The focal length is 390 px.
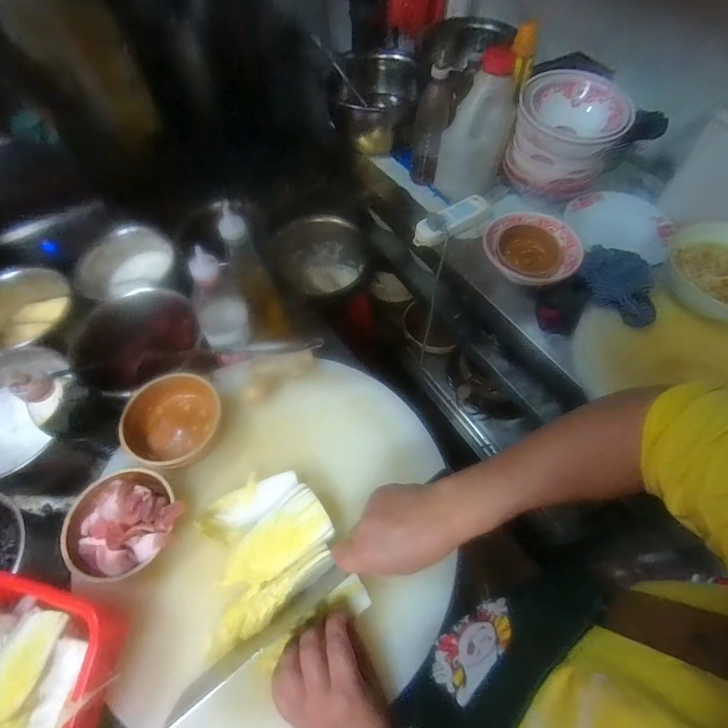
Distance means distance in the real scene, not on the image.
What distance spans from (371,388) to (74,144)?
166.0 centimetres

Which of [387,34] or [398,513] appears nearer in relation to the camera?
[398,513]

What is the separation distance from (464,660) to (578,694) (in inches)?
5.80

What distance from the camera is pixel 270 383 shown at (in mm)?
533

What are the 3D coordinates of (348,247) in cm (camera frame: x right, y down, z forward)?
(-4.7, -34.5, 116.3)

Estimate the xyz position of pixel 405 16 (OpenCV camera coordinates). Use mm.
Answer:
(135, -1120, 1264)

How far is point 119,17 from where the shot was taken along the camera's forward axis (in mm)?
1283

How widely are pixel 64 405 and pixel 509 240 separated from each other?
2.400 feet

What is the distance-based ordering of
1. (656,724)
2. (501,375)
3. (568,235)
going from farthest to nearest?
(501,375) → (568,235) → (656,724)

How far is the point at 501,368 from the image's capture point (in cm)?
97.5

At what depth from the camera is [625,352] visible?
62.9 cm

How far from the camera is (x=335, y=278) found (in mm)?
1152

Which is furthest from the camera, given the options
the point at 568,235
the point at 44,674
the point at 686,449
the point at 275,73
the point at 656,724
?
the point at 275,73

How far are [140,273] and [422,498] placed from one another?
62.5cm

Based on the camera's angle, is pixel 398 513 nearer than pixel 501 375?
Yes

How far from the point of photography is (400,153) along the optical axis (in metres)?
0.902

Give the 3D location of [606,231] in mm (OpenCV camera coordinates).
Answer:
(477, -260, 772)

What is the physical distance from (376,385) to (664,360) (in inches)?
17.87

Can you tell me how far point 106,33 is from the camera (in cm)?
130.4

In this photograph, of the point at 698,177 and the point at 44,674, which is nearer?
the point at 44,674

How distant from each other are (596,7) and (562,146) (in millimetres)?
502

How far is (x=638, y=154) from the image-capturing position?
91.7cm

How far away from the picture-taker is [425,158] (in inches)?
33.24
